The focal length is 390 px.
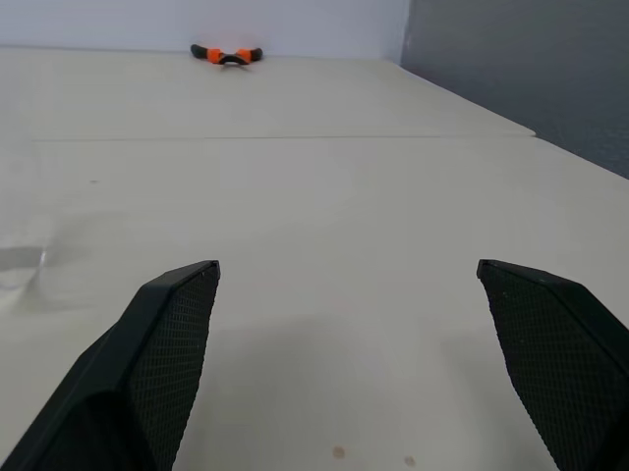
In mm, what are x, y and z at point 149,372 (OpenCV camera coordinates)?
(-26, 22, 62)

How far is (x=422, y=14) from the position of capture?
2.030ft

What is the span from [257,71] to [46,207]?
1.354 ft

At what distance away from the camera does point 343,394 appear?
0.12m

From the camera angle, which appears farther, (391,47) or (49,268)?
(391,47)

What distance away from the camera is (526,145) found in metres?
0.37

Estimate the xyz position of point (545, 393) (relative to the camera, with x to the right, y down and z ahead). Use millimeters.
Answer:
(45, 30, 73)

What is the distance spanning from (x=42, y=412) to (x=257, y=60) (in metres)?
0.62

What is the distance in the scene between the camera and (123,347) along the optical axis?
0.200ft

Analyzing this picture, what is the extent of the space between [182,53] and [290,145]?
40.7 cm

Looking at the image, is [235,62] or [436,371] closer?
[436,371]

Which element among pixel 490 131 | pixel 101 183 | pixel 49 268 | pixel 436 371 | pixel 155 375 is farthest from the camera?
pixel 490 131

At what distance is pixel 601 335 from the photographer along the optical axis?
0.209 feet

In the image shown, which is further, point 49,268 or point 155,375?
point 49,268

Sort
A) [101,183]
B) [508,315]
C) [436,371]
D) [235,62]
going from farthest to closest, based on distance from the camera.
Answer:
[235,62], [101,183], [436,371], [508,315]

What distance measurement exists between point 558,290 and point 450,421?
60mm

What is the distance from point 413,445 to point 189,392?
0.231 feet

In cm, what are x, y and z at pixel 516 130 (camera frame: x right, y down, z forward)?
(22.4, -11.5, 41.7)

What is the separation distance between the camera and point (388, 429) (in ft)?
0.38

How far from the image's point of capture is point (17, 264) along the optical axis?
0.16 meters

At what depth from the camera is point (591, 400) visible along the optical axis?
6.3 cm

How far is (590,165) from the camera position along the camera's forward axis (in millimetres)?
342
